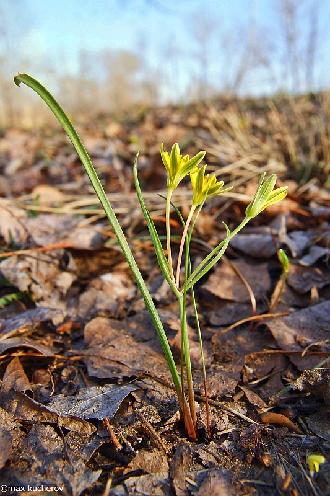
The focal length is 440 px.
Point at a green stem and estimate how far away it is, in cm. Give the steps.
Pixel: (115, 227)
Opposite edges: (23, 74), (194, 436)
Size in the image = √((194 - 23)² + (436 - 74)²) = 400 px
True size ≈ 13.7 cm
Depth = focal length × true size / size in the image = 440 × 13.7 / 400 = 15.1 cm
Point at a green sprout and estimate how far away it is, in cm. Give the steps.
Pixel: (162, 256)
Opposite edges: (28, 75), (209, 433)
Size in the image = √((209 - 28)² + (433 - 75)²) = 401 px
True size ≈ 13.8 cm
Depth = focal length × true size / size in the image = 440 × 13.8 / 401 = 15.1 cm
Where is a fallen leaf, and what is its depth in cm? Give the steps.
Pixel: (234, 284)
Opposite edges: (203, 284), (270, 279)
Size in the image = √((270 - 203)² + (284 - 279)²) = 67 px
True size ≈ 4.1 cm
Depth = focal length × true size / size in the image = 440 × 4.1 / 67 = 26.9 cm
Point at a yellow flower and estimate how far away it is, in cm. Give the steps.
Pixel: (265, 196)
Opposite edges: (246, 216), (275, 175)
Size in the image = √((275 - 246)² + (216 - 175)²) = 50 px
True size ≈ 1.7 cm
Depth = focal length × true size / size in the image = 440 × 1.7 / 50 = 15.0 cm
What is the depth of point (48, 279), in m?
0.280
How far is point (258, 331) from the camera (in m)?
0.227
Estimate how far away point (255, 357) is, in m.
0.208
